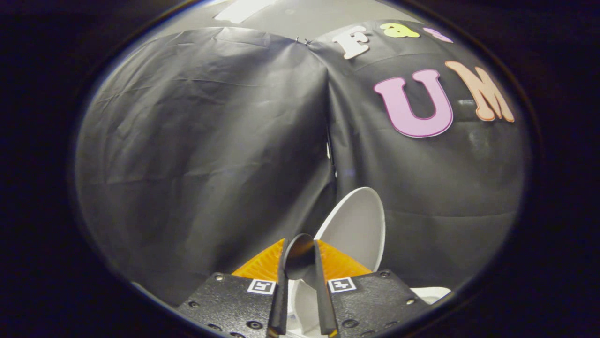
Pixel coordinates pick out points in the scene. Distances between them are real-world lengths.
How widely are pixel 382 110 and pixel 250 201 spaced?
1.845 feet

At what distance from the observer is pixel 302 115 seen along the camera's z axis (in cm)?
51.8

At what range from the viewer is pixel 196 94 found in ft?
1.11

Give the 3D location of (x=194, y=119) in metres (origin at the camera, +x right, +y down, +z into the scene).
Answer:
(-0.339, -0.186, 0.346)

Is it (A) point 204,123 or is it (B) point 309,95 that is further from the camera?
(B) point 309,95

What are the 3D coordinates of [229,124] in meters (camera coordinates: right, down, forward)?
(-0.235, -0.171, 0.409)

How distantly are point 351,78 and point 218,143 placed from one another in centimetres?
61.7

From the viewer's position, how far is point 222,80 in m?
0.40

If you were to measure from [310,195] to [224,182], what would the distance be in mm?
279

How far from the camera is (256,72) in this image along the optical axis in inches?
18.76

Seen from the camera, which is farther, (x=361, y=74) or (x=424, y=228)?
(x=361, y=74)

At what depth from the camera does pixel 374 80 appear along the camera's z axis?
1.469ft

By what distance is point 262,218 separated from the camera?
1.361 ft

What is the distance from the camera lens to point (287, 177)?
1.554ft

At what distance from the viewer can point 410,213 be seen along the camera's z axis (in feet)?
1.24

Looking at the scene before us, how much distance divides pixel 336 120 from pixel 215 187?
1.716 feet

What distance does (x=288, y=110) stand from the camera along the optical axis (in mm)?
494

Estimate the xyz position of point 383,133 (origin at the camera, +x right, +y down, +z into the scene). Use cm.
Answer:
(27.1, -15.3, 45.3)

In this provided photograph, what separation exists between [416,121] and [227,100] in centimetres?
64.1

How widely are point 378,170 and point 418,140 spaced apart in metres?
0.19
